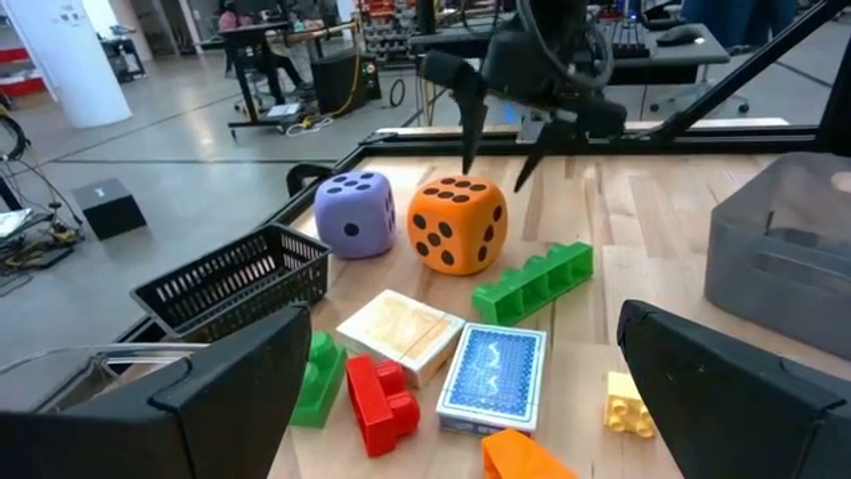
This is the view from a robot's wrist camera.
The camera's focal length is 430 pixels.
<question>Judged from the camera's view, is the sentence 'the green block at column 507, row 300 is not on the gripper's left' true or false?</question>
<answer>True</answer>
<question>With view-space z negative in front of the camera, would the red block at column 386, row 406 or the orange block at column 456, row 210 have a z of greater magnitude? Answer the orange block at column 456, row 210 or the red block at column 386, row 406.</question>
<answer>The orange block</answer>
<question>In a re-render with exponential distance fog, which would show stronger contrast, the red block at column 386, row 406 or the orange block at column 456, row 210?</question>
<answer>The red block</answer>
